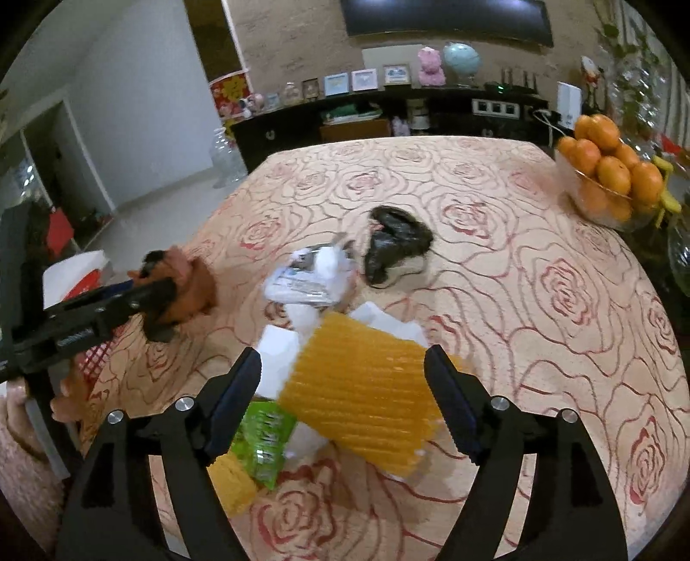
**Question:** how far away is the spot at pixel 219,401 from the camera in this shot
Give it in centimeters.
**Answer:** Estimated at 7.4cm.

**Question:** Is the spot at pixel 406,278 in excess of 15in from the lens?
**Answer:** No.

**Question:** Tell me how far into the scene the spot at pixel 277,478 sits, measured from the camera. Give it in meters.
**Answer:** The camera is 0.132m from the spot at pixel 277,478.

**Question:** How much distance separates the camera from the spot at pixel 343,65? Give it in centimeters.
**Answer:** The camera is 123.6cm from the spot at pixel 343,65.

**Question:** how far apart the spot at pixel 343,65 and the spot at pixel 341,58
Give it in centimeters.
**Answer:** 5.6cm or so.

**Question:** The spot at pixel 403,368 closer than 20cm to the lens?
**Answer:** Yes.

